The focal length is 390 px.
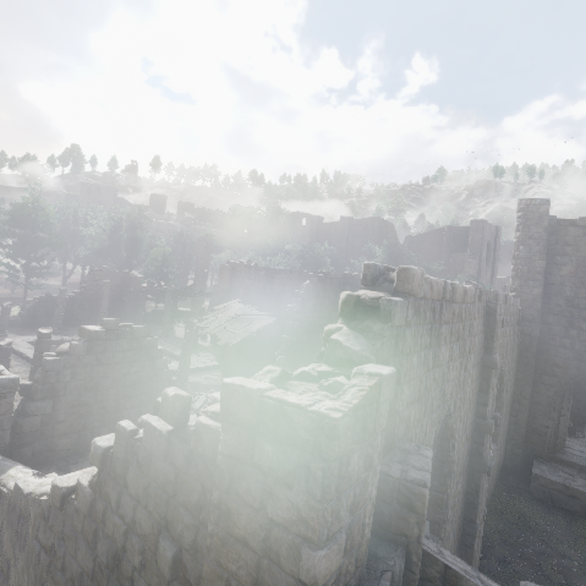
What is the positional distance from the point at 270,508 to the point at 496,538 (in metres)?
14.6

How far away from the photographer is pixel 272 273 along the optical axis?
95.0ft

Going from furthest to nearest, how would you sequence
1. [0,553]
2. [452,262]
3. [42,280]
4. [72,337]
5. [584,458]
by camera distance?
1. [42,280]
2. [452,262]
3. [72,337]
4. [584,458]
5. [0,553]

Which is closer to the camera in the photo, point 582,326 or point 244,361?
point 582,326

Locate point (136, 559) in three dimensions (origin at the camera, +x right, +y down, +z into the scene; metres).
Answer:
(-2.15, 3.59, 5.47)

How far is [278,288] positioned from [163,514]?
77.6 feet

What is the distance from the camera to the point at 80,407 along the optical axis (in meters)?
12.0

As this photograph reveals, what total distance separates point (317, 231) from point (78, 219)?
3412 centimetres

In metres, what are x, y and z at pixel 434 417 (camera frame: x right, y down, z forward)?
(2.70, 2.38, 8.10)

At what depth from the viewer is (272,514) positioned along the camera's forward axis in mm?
3792

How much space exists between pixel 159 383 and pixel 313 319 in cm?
1079

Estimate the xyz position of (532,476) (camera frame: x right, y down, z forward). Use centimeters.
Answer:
(999, 764, 1824)

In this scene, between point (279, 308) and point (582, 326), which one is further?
point (279, 308)

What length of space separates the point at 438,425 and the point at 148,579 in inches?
231

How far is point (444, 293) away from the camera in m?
7.41

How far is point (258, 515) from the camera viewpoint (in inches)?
153

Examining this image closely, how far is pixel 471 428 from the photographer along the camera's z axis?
11.6 metres

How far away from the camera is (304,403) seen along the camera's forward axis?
370cm

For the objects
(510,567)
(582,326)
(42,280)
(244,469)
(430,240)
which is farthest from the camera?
(42,280)

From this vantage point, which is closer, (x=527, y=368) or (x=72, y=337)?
(x=527, y=368)

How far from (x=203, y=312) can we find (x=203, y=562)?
117 ft

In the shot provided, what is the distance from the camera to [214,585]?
419 centimetres

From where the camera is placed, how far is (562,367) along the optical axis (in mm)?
19706
